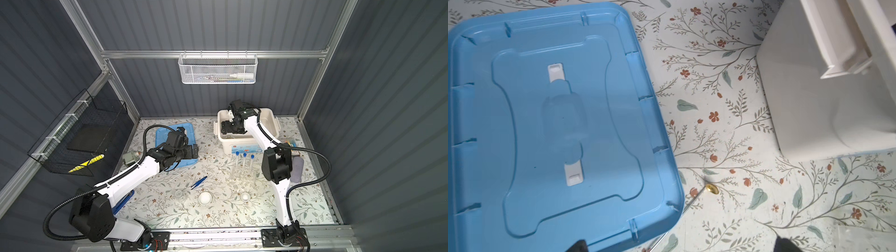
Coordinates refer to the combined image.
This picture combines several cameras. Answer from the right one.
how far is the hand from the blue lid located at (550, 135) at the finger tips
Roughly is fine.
About 23 centimetres
